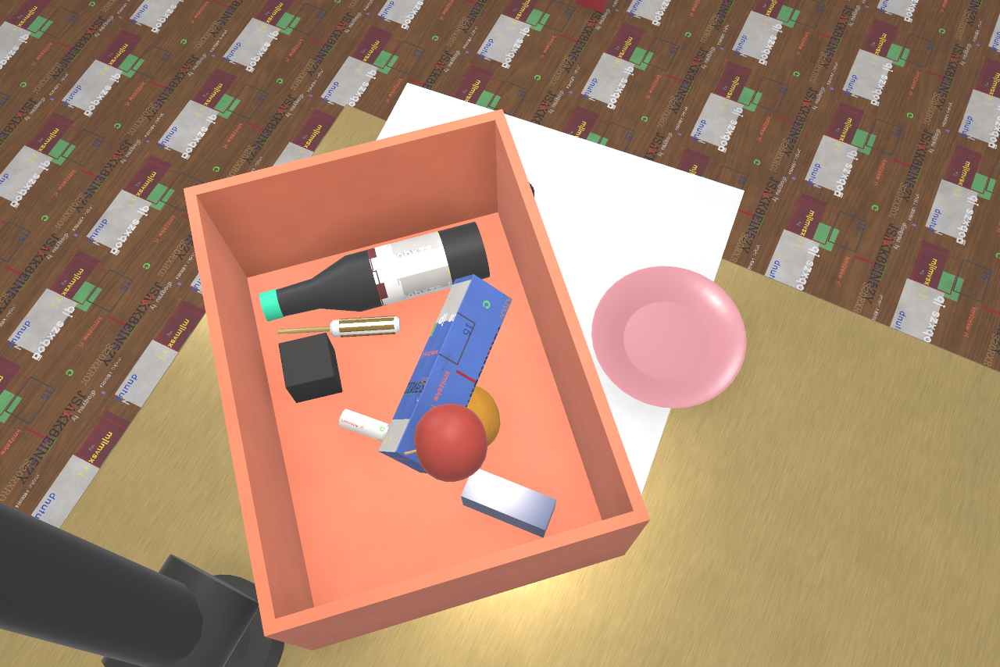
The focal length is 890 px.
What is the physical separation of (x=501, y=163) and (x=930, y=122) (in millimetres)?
1668

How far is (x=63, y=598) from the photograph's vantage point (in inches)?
20.98

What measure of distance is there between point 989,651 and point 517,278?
22.26 inches

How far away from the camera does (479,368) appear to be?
0.81 meters

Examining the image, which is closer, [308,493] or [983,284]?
[308,493]

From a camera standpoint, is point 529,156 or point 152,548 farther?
point 529,156

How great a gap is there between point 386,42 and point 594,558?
175.8 centimetres

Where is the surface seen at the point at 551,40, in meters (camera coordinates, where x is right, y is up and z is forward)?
(0.131, 0.738, 2.236)

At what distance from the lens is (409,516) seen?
851mm

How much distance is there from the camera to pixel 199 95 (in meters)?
2.18

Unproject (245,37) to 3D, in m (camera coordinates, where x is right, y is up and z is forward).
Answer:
(-0.644, 0.751, 2.252)

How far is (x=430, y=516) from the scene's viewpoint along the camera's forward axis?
33.50 inches

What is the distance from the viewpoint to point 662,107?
7.061 feet

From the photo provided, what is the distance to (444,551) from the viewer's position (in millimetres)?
838

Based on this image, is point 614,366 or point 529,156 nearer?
point 614,366

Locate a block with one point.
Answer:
[310, 368]

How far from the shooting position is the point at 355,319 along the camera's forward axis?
91.6 centimetres

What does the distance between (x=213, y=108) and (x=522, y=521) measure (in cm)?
169.5

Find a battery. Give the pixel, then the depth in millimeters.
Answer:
[363,424], 869 millimeters
